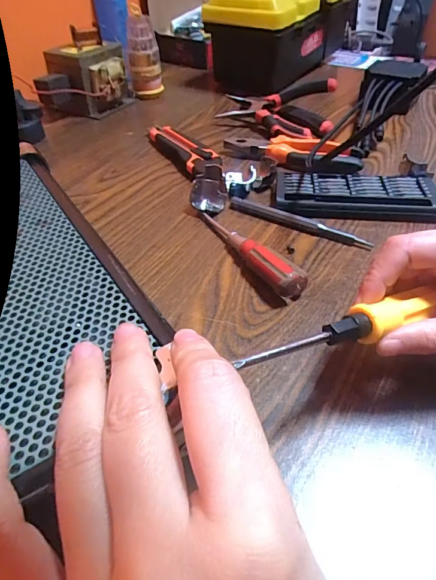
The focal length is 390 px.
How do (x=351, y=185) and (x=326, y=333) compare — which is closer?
(x=326, y=333)

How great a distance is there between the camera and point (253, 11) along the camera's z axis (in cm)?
53.9

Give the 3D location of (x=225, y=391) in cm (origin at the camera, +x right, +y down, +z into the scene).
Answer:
(0.2, 2.5, 9.7)

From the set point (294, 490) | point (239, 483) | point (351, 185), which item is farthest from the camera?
point (351, 185)

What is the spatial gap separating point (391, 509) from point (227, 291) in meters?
0.173

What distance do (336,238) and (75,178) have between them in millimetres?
289

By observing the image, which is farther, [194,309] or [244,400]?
[194,309]

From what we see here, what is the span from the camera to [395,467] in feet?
0.680

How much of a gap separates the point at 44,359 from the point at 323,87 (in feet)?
1.669

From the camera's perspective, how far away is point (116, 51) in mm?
552

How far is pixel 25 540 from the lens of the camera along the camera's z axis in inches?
3.73

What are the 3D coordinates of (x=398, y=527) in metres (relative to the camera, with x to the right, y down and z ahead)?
(0.087, 0.114, 0.188)

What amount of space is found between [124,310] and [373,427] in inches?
6.29

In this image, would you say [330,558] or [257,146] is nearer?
[330,558]

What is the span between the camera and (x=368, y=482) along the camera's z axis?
20.3cm

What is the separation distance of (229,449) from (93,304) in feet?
0.313

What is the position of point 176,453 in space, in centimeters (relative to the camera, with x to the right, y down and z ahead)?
(-1.0, 4.1, 9.7)

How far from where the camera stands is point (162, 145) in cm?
48.1

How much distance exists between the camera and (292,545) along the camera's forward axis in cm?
8.0

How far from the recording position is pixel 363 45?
0.958 m

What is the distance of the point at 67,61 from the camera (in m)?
0.520

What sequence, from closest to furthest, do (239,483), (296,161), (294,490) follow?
(239,483) → (294,490) → (296,161)

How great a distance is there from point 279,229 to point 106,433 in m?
0.294
